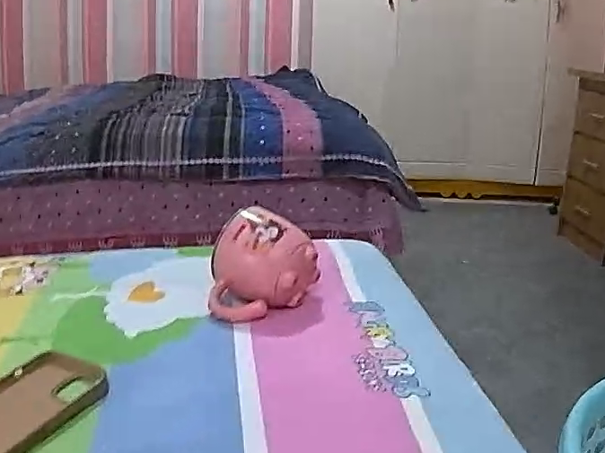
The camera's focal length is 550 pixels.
<question>Suppose you stand behind the camera facing the same way. Which shoulder, right or left, is the brown phone case at (x=6, y=418) closer to?</question>
<answer>left</answer>
<question>Which half of the photo, left or right, would you crop off to keep the brown phone case at (x=6, y=418)?</question>
<answer>right</answer>
